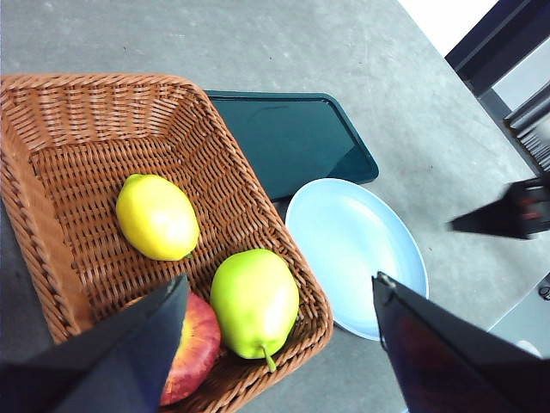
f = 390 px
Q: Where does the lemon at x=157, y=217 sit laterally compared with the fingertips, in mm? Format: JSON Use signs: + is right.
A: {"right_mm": -95}
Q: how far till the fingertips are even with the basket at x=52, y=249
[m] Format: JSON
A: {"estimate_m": 0.120}
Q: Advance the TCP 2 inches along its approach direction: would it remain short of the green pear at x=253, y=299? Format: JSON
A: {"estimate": true}
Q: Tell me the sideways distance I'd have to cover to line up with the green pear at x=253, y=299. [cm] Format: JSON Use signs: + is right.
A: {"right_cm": -2.0}
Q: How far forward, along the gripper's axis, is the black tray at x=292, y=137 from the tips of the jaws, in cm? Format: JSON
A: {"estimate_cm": 41.2}
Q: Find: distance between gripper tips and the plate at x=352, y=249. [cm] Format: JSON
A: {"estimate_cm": 35.8}
